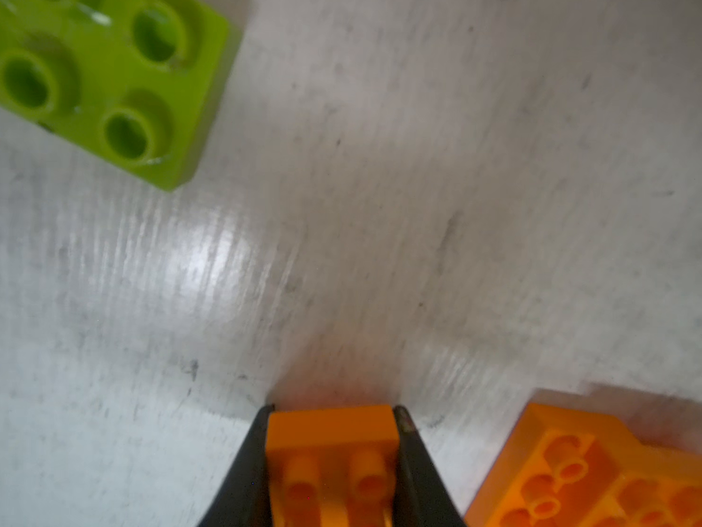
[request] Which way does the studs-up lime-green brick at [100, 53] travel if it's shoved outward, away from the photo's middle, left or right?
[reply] left
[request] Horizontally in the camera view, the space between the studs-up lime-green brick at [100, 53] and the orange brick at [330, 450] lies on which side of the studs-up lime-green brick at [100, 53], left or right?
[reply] right
